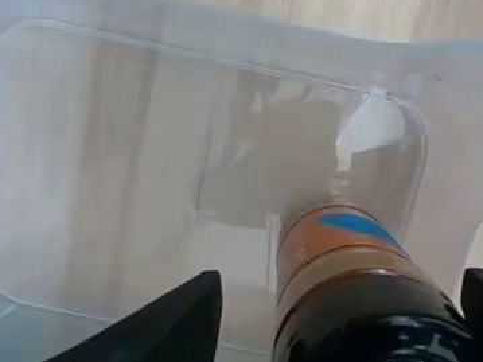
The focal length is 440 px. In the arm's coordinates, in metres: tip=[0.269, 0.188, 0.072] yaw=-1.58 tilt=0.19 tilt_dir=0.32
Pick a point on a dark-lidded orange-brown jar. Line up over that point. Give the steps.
Dark-lidded orange-brown jar: at (341, 248)
Spot straight below the gripper: (341, 288)
Error right in the image: about 0.000 m
Error up in the image: about 0.009 m
Image right, in the arm's axes = (cos(yaw), sin(yaw)) = (cos(-1.58), sin(-1.58)) = (-0.009, -1.000)
Image up, in the arm's axes = (-sin(yaw), cos(yaw)) = (1.000, -0.009)
Move = error right * image right + error up * image up = 0.000 * (-0.009, -1.000) + 0.009 * (1.000, -0.009) = (0.009, 0.000) m
Goal = tip + move = (0.269, 0.188) + (0.009, 0.000) = (0.278, 0.188) m
Distance to move = sqrt(0.009^2 + 0.000^2) = 0.009 m
Lined up to begin with (within 0.02 m)? 0.009 < 0.02, so yes
